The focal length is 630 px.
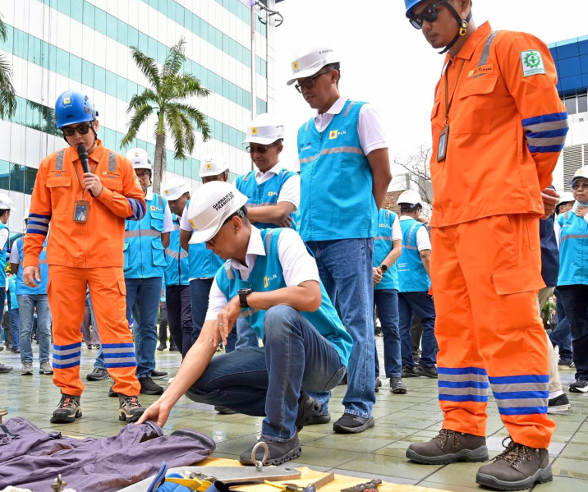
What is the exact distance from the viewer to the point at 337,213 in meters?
4.40

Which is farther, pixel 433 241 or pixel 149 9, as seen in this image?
pixel 149 9

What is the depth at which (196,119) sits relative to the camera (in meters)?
34.2

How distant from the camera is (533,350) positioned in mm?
2955

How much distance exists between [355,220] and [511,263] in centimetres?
153

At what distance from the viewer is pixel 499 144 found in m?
3.15

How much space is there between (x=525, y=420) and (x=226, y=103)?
4439 cm

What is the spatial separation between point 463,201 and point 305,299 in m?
0.96

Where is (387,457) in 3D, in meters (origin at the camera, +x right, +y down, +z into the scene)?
(0.52, 1.17, 3.49)

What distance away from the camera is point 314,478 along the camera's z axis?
2860 millimetres

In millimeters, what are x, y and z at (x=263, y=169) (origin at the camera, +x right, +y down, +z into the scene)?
(-256, -634, 5262)

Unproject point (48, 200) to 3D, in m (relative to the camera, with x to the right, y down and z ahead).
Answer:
(-2.01, -0.38, 5.13)

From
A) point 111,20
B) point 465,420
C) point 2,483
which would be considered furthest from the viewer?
point 111,20

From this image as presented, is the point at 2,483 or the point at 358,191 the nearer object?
the point at 2,483

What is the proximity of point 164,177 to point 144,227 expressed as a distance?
105 ft

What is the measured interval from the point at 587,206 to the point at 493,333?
458cm

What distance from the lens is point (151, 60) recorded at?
107 feet

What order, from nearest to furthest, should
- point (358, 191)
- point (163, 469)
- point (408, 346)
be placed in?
point (163, 469), point (358, 191), point (408, 346)

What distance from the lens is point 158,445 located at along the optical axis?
325 cm

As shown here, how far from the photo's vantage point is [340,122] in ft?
14.9

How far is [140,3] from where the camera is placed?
1497 inches

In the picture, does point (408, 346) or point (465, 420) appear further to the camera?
point (408, 346)

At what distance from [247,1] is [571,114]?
41.2 m
